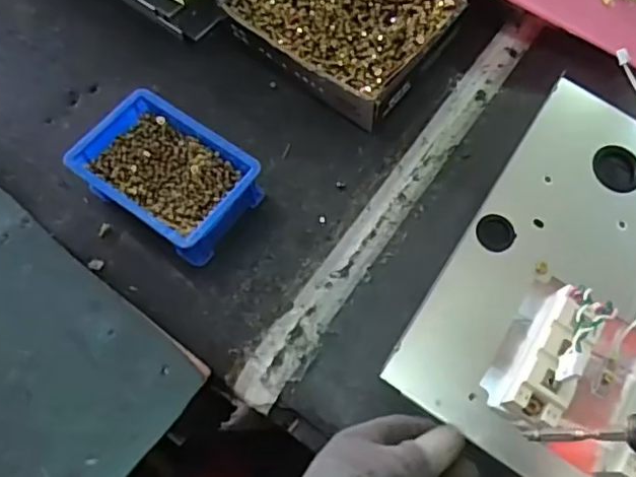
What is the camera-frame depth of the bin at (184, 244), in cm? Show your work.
Opposite edges: (99, 122), (235, 223)
Actual size parallel to the image plane ~ 15.4 cm
Apparent size = sqrt((235 - 99)**2 + (223 - 122)**2) = 169 px
Focal length ~ 620 px
Distance from the camera = focal length * actual size / apparent size = 620 * 15.4 / 169 = 56.5 cm
